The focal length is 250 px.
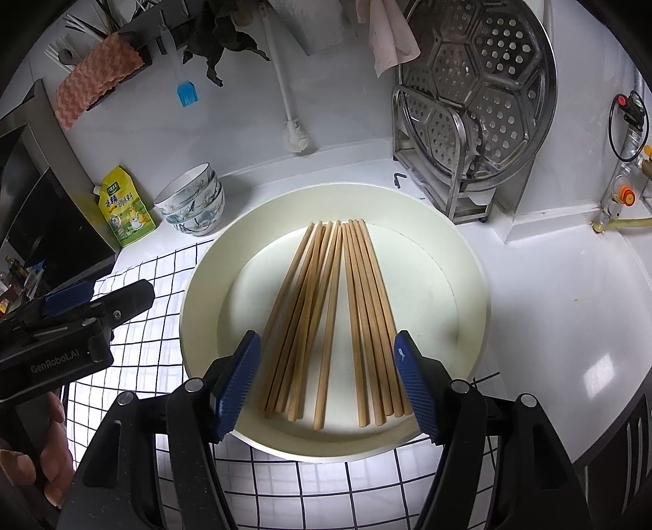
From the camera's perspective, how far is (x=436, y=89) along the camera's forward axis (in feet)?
0.80

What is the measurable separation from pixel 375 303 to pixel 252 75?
0.40 metres

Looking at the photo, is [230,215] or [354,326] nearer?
[354,326]

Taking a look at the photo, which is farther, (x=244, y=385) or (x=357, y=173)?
(x=357, y=173)

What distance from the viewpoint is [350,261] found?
0.29 metres

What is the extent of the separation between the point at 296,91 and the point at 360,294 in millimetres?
353

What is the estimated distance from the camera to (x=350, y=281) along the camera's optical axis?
0.888 feet

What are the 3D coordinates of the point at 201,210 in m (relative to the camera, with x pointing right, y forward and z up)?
(-0.198, 0.351, 0.107)

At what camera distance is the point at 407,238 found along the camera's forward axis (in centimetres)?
29.5

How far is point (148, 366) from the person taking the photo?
0.27 metres

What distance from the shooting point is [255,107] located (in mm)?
348

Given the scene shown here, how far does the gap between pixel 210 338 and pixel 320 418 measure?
14.2 cm

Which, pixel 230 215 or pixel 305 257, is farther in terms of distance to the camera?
pixel 230 215

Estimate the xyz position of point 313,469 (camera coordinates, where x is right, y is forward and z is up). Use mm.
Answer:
(-13, 185, -180)

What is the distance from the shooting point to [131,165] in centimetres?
36.3

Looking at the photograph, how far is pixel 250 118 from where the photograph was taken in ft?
1.19

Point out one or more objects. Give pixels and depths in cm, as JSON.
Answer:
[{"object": "white checked cloth", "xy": [143, 265], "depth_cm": 37.2}, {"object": "metal rack", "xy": [481, 90], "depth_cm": 17.1}, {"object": "round cream tray", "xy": [428, 285], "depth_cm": 25.5}]
